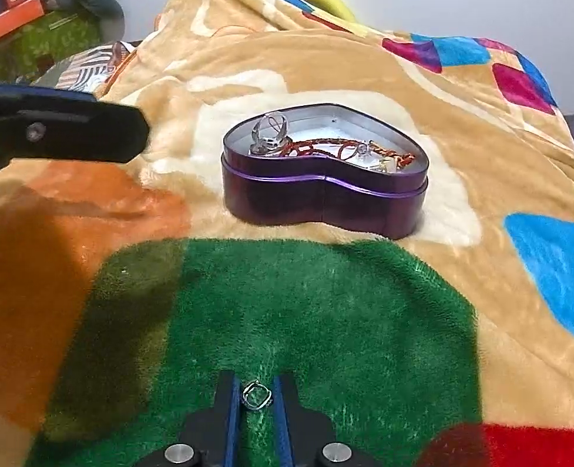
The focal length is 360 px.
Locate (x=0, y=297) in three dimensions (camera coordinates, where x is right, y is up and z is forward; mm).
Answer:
(-108, -20, 105)

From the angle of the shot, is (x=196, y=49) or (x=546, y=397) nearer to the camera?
(x=546, y=397)

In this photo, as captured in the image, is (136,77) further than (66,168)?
Yes

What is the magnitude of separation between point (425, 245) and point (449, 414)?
82mm

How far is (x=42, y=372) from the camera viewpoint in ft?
0.317

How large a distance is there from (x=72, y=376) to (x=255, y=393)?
0.210 feet

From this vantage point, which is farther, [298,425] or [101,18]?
[101,18]

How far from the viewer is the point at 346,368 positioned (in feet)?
0.386

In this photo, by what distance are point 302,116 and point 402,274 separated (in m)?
0.123

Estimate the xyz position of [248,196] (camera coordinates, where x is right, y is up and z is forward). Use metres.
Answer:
(-0.018, 0.017, 0.167)

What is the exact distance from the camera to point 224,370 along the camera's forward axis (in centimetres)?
11.1

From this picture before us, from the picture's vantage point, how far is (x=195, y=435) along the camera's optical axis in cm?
7.9

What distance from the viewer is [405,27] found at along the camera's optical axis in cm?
117.8

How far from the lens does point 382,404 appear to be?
0.352 feet

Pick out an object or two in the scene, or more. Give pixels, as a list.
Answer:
- small silver ring (257, 394)

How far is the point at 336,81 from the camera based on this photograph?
0.931 feet

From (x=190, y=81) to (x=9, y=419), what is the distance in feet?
0.996

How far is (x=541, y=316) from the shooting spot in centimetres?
13.4
